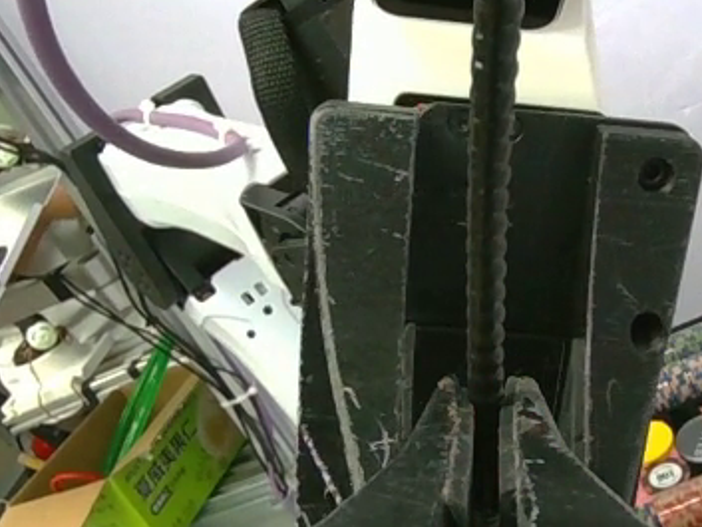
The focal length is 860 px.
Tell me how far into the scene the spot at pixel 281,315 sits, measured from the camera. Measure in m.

Looks like 0.558 m.

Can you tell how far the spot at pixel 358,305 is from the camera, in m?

It's about 0.173 m away.

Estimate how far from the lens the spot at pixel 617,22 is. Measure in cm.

Its depth is about 70.2 cm.

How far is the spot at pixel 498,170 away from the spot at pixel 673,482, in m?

0.589 m or so.

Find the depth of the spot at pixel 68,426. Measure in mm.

1473 mm or so.

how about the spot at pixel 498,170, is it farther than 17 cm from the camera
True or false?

False.

